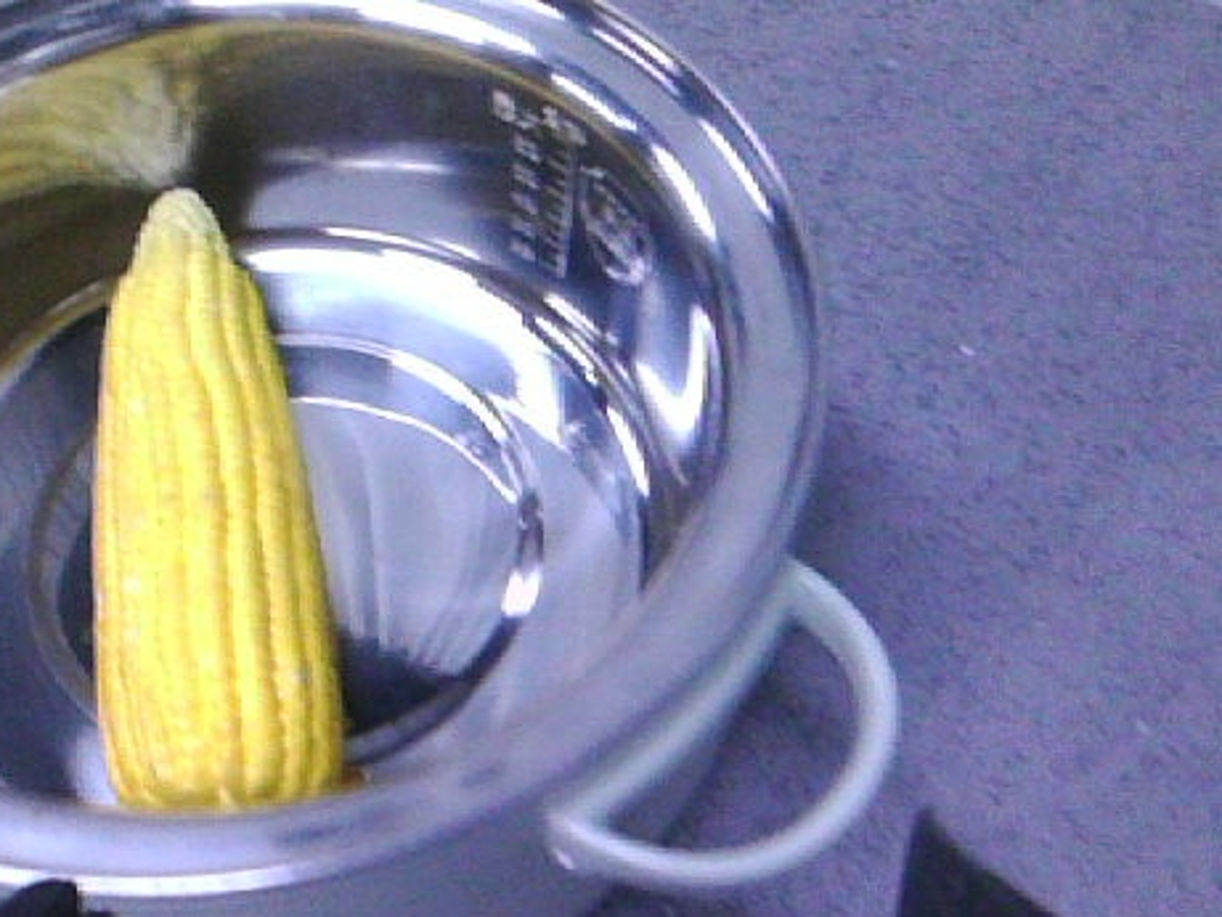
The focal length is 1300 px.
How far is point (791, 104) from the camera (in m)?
0.48
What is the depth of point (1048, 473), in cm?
40.7
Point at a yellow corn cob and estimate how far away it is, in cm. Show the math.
Position in the image: (205, 534)
Edges: (93, 510), (307, 489)
Apparent size = sqrt((307 - 93)**2 + (510 - 489)**2) = 215 px
Actual size ~ 4.8 cm
Depth = focal length * actual size / apparent size = 1300 * 4.8 / 215 = 29.0 cm
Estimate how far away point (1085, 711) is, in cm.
37.1
